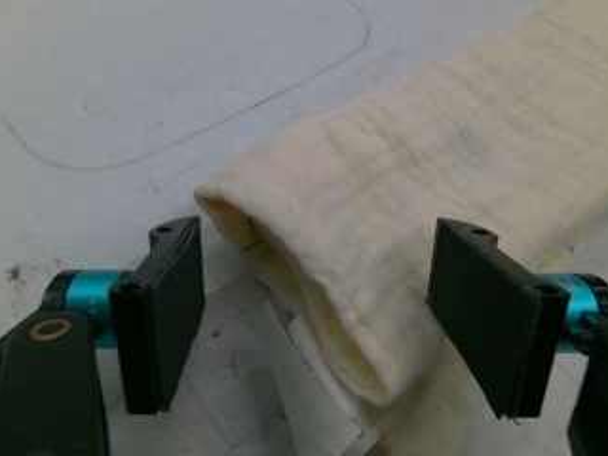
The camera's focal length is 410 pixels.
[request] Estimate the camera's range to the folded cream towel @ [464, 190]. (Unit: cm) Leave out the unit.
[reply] 10.6
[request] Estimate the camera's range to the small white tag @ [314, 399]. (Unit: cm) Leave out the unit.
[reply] 8.2
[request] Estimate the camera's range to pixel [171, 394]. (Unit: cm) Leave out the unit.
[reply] 6.7
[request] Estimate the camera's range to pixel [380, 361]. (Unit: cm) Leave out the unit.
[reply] 8.0
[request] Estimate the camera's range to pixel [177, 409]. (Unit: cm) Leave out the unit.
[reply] 9.4
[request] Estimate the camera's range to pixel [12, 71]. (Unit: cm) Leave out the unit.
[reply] 13.4
